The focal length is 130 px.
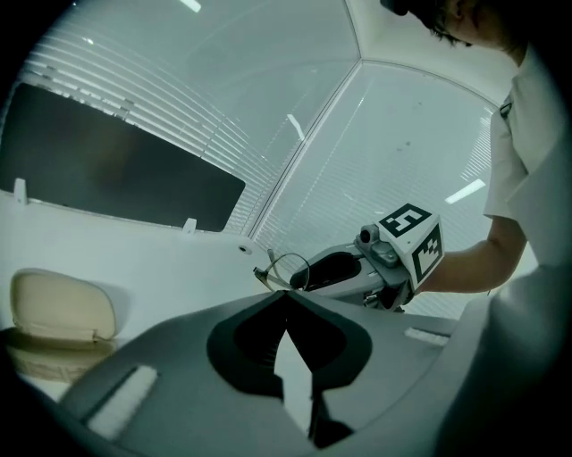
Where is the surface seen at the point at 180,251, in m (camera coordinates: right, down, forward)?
(-0.299, 0.069, 0.322)

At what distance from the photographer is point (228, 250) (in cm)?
49.4

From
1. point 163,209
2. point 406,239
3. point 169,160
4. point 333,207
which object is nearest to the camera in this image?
point 406,239

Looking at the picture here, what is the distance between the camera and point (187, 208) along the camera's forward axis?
0.387 m

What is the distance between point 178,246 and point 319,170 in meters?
0.671

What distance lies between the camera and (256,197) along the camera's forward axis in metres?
0.629

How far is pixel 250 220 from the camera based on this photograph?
67.1 centimetres

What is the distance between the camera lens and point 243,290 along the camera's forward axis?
0.349 metres

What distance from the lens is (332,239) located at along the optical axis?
23.11 inches

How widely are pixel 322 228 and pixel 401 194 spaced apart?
38.5 centimetres

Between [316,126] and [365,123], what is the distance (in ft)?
0.861

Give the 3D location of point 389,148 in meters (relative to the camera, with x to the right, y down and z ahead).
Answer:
(0.484, -0.370, 0.490)

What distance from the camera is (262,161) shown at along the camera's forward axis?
542mm

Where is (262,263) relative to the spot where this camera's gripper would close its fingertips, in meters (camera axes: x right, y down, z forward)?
(-0.109, 0.103, 0.450)

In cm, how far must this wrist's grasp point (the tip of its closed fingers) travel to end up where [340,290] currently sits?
5.6

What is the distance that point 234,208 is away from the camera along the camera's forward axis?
1.826ft

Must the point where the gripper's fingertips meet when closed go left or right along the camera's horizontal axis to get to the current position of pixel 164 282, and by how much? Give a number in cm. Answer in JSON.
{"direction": "left", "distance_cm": 26.1}

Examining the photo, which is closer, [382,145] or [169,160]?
[169,160]

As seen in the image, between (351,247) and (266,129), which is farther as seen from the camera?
(266,129)

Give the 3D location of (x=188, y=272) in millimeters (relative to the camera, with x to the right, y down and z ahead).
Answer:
(-241, 113, 281)

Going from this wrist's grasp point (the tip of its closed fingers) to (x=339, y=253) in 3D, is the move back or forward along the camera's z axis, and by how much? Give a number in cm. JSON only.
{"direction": "forward", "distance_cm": 8.2}

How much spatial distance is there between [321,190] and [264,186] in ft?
0.904

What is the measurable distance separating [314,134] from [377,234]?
72.4 cm

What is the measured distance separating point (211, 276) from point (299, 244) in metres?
0.424

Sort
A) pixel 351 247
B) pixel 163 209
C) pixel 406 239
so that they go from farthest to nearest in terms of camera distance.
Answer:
pixel 163 209
pixel 351 247
pixel 406 239

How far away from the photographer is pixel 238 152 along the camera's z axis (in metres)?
0.444

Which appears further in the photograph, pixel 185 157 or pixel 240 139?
pixel 240 139
